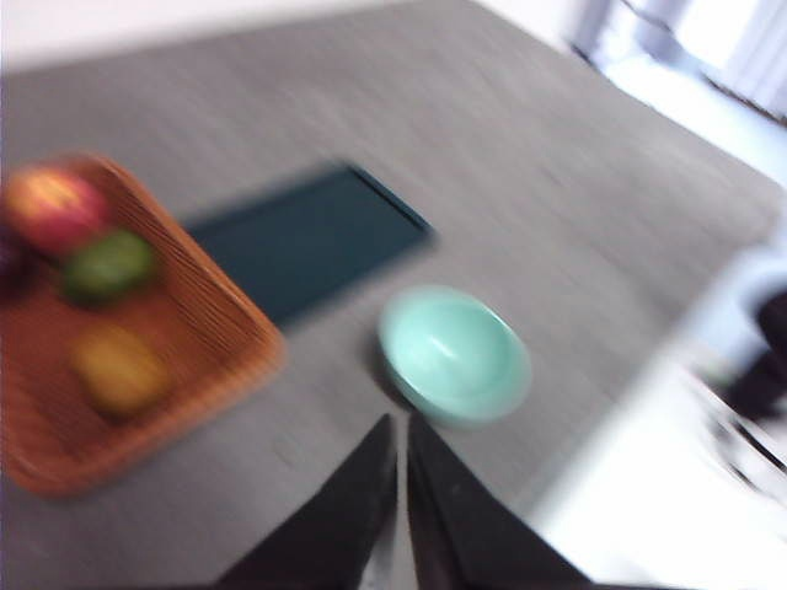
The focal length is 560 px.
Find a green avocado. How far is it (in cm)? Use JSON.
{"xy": [116, 263], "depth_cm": 46.8}
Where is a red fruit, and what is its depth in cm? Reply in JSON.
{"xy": [55, 209], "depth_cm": 47.1}
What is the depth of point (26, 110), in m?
0.672
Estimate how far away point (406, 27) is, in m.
1.037
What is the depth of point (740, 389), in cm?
54.6
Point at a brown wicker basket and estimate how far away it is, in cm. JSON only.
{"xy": [219, 347], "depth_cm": 48.0}
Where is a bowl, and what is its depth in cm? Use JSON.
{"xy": [455, 359], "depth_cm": 53.4}
